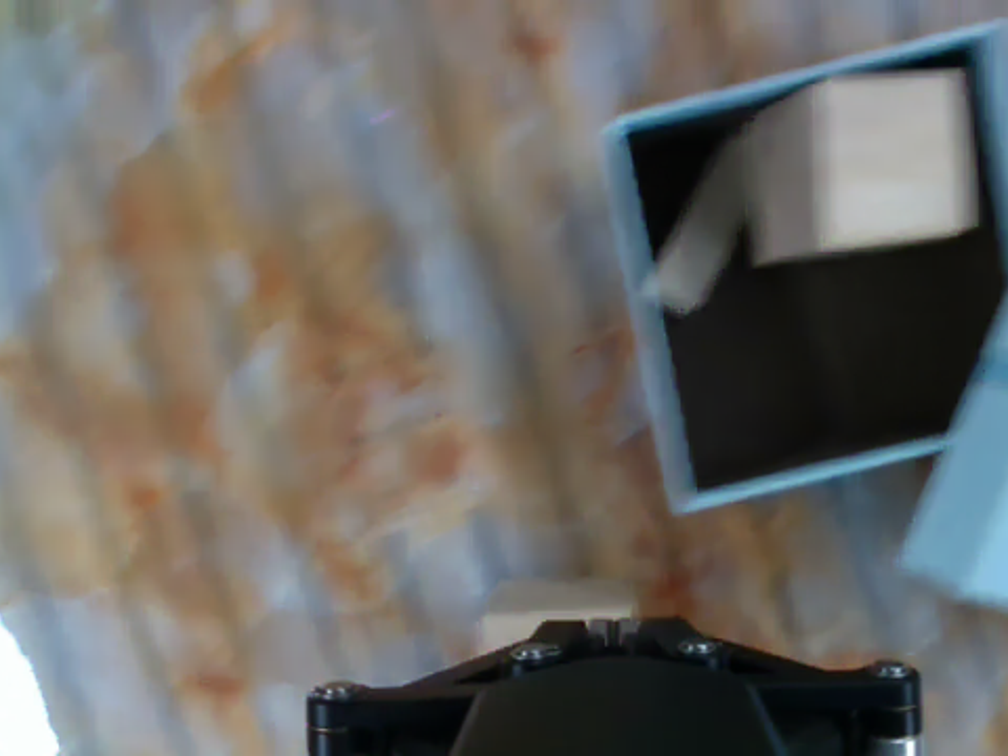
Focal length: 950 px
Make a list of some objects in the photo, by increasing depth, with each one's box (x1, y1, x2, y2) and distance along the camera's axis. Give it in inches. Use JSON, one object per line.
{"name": "white block", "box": [746, 69, 976, 265], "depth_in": 14.1}
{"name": "white block", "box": [479, 580, 636, 653], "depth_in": 15.5}
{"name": "white block", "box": [643, 139, 746, 315], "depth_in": 16.2}

